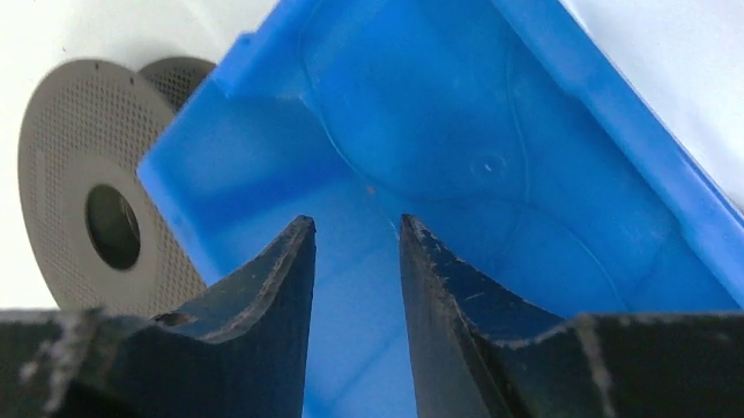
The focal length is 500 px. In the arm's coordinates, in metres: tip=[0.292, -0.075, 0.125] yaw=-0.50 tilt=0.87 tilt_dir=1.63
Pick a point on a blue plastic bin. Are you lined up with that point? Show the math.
Blue plastic bin: at (421, 96)
Going straight down, the gripper lands at: (478, 170)
Offset right in the picture ≈ -0.030 m
Offset up in the picture ≈ 0.034 m
Picture right, in the arm's axes = (cos(yaw), sin(yaw)) = (cos(-0.50), sin(-0.50)) = (0.878, -0.479)
Picture up, in the arm's axes = (-sin(yaw), cos(yaw)) = (0.479, 0.878)
Move = offset right * picture right + offset up * picture up = -0.030 * (0.878, -0.479) + 0.034 * (0.479, 0.878) = (-0.010, 0.044) m
Goal = tip + move = (0.292, -0.075) + (-0.010, 0.044) = (0.282, -0.031) m
Distance to move = sqrt((-0.010)^2 + 0.044^2) = 0.045 m
Lined up (within 0.02 m)? 0.045 >= 0.02, so no
